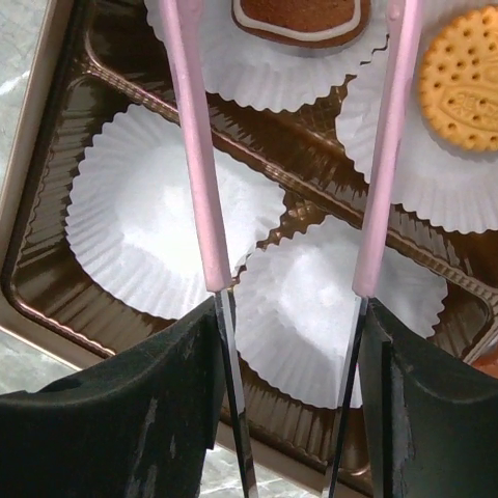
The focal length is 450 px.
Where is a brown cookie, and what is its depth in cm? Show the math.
Position in the image: (303, 23)
Edge pixels: (237, 24), (366, 24)
Size in the image = 366 - 237 = 129 px
True size ≈ 4.5 cm
Depth = focal length · true size / size in the image = 450 · 4.5 / 129 = 15.7 cm
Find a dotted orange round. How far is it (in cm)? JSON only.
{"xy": [496, 61], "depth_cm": 14.9}
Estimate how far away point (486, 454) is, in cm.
4.9
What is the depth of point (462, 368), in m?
0.08
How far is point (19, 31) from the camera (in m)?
0.18
